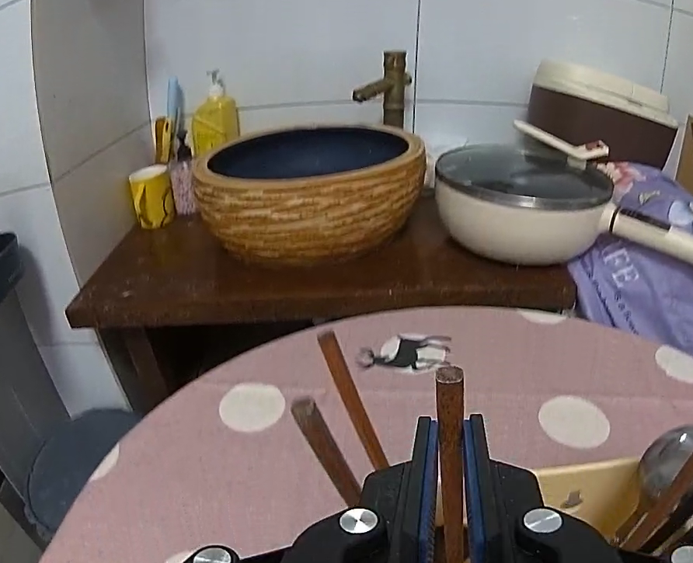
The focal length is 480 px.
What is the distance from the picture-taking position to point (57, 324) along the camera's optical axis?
0.770 m

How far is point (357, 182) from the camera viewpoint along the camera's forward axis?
628mm

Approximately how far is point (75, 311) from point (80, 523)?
1.331 feet

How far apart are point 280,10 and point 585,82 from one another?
2.036 feet

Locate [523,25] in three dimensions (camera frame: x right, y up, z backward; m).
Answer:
(0.347, 0.558, -0.864)

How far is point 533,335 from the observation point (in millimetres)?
536

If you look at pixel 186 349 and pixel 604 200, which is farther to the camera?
pixel 186 349

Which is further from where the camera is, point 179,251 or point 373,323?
point 179,251

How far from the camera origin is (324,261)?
2.307 ft

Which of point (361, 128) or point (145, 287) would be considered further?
point (361, 128)

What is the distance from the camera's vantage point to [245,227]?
65.6 cm

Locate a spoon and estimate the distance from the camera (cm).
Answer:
(672, 458), 17.6 cm

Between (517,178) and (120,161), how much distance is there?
0.742m

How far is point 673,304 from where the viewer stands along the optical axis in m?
0.585

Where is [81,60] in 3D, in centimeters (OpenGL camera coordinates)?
(-48.4, 37.9, -67.7)

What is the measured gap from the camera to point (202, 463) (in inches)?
16.23

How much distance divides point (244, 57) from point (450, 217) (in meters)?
0.587

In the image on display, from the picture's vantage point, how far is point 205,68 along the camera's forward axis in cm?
93.3
